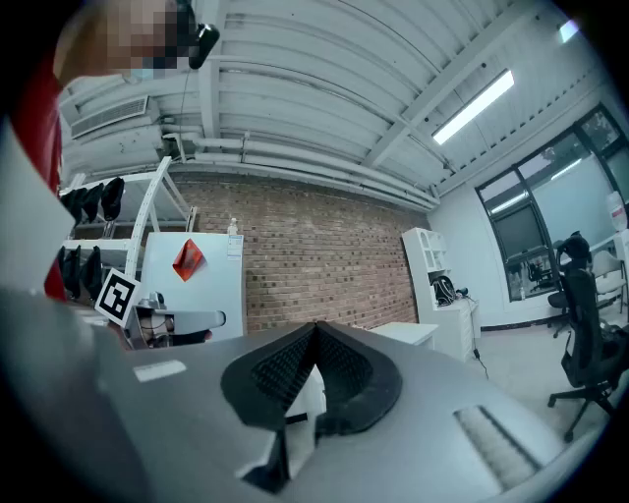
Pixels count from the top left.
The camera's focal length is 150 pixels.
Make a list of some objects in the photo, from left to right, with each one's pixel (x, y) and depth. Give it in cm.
- red cloth: [190, 256]; 55.3 cm
- white table: [416, 334]; 99.1 cm

